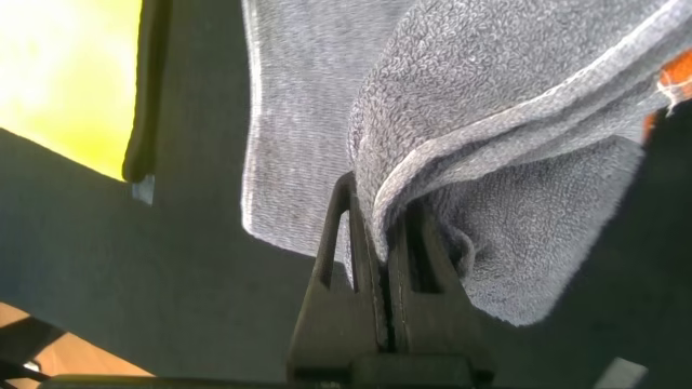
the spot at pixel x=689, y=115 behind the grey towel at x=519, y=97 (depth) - 0.043 m.
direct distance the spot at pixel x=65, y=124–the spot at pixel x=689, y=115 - 0.360 m.
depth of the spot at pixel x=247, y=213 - 0.206 m.
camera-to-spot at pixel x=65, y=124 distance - 0.248 m.
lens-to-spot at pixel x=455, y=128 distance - 0.105 m.
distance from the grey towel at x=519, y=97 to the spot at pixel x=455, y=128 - 0.022 m.
